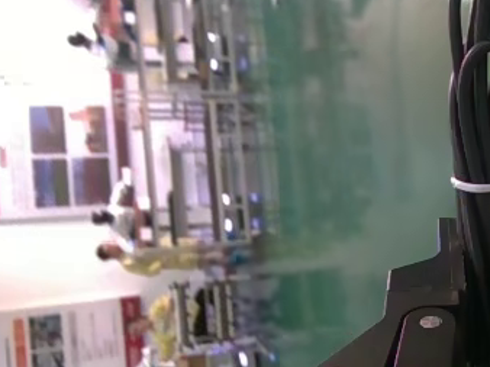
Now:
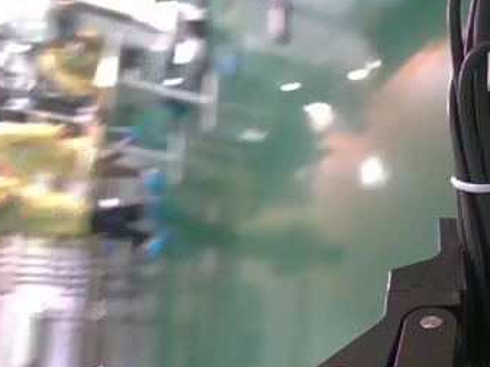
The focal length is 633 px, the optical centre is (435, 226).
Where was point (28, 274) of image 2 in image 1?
[152, 111]
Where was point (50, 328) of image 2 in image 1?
[181, 159]
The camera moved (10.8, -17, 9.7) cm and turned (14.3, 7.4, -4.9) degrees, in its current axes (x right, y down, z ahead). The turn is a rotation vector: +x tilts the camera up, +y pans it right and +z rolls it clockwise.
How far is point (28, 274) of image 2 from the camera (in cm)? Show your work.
Same point in image 1: (152, 111)
Lens distortion: small
Without the rotation = (152, 111) rotated by (-14.3, -7.4, 4.9) degrees = (59, 239)
Parallax in y = 239 - 274 = -35 px
Pixels from centre = 239 - 226 = 13 px
Depth = (focal length × move down - pixels from centre × move ahead) / parallax = (633 × (-17) - 13 × 9.7) / (-35) = (-10761 - 126.1) / (-35) = -10887.1 / (-35) = 311.1 cm
